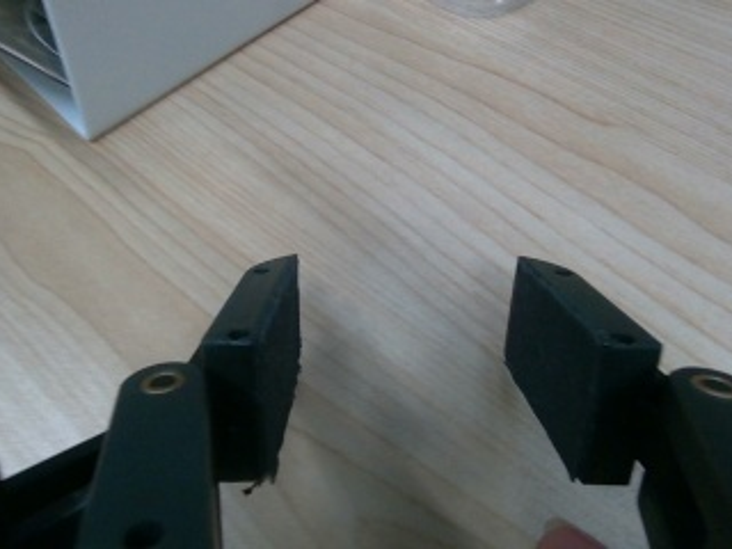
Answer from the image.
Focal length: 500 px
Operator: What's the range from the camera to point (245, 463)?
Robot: approx. 7.0 cm
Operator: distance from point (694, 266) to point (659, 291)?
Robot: approx. 1.3 cm
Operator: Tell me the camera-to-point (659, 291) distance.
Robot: approx. 12.4 cm
